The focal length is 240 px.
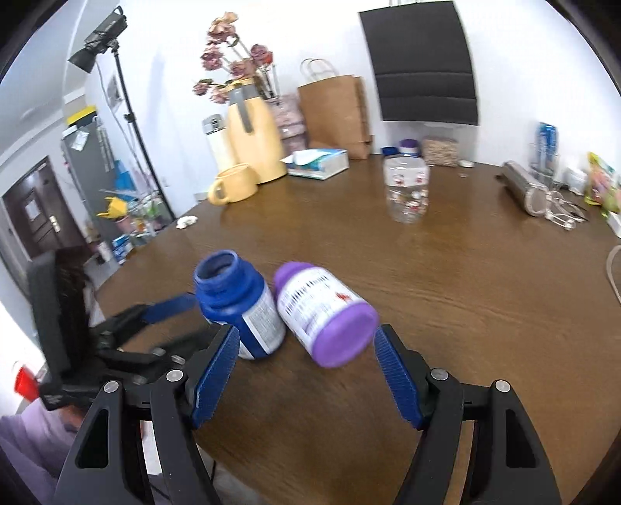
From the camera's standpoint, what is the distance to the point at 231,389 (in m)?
0.194

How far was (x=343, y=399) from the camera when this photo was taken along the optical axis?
0.557 feet

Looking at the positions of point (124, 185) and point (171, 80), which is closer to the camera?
point (171, 80)

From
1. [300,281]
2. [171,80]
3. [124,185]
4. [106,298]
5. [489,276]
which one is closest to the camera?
[300,281]

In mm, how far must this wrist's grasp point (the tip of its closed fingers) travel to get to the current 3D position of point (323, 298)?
49

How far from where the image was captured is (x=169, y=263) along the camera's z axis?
409mm

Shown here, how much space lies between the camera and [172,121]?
1.049 metres

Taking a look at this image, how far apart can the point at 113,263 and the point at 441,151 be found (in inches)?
134.71

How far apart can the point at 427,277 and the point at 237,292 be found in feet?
0.669

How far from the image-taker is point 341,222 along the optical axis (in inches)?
14.95

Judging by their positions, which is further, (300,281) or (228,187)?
(228,187)

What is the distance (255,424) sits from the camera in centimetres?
16.4

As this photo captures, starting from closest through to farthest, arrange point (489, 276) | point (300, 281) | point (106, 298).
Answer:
point (300, 281), point (489, 276), point (106, 298)

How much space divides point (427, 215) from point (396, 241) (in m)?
0.093

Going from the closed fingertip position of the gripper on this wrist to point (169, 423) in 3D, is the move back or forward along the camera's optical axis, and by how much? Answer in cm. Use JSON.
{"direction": "back", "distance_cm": 8.1}

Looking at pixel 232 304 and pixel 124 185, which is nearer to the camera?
pixel 232 304

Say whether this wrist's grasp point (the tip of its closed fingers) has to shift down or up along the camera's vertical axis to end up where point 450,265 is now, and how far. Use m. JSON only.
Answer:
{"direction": "up", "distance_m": 0.035}

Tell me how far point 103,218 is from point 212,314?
9.389 ft

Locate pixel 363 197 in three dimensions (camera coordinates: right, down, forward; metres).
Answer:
(0.107, -0.125, 0.433)

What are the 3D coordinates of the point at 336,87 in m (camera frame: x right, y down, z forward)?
(0.084, -0.501, 0.542)

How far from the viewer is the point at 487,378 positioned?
14.1 cm

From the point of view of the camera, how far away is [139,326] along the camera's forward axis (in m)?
0.174

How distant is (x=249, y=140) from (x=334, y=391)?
23.55 inches

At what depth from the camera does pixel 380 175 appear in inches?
20.08

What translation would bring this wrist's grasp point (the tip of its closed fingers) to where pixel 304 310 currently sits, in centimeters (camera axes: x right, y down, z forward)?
(-0.3, -0.1, 5.0)

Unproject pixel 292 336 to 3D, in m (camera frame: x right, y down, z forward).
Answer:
(-0.015, 0.072, 0.230)

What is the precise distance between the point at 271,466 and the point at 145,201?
2010 mm
